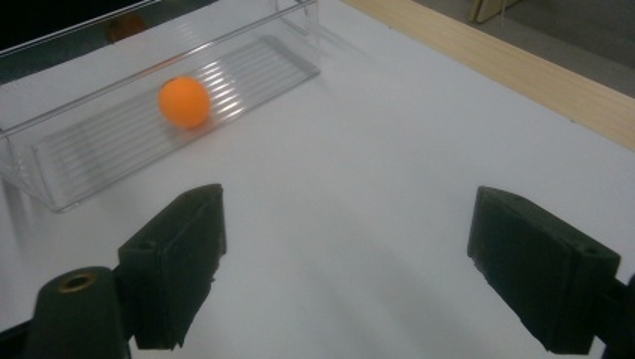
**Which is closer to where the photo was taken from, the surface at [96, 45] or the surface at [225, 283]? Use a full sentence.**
Of the surface at [96, 45] and the surface at [225, 283], the lower depth value goes to the surface at [225, 283].

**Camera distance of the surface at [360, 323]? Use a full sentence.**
From the viewpoint of this photo, the surface at [360, 323] is 184 millimeters away.

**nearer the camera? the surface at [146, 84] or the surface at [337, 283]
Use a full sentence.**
Of the surface at [146, 84] and the surface at [337, 283], the one in front from the camera's view is the surface at [337, 283].

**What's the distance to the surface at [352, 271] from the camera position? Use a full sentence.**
The surface at [352, 271] has a depth from the camera of 201 millimeters.

